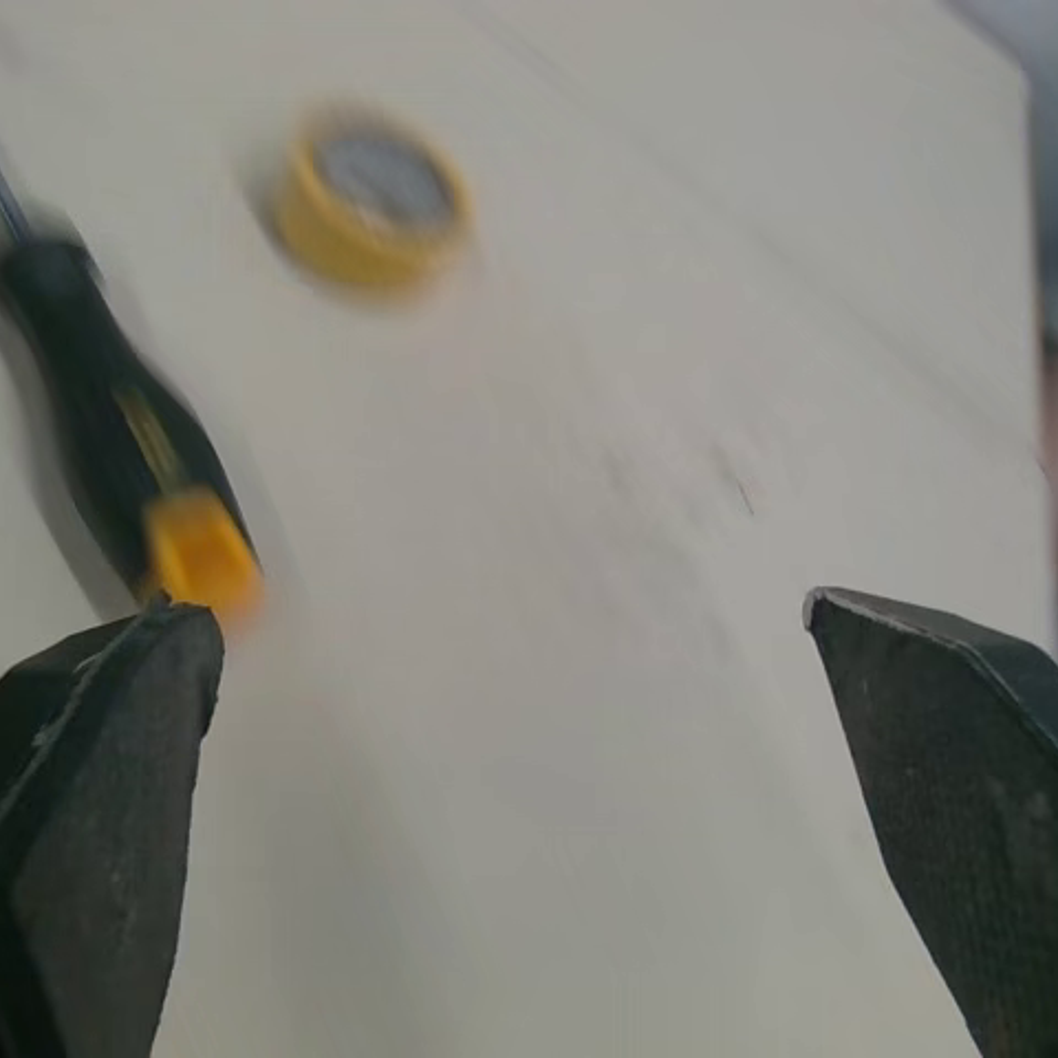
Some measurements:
For the tape roll, the width is 0.05 metres.
Comparing how far the black-handled screwdriver and the tape roll are from the camera, the farther is the tape roll.
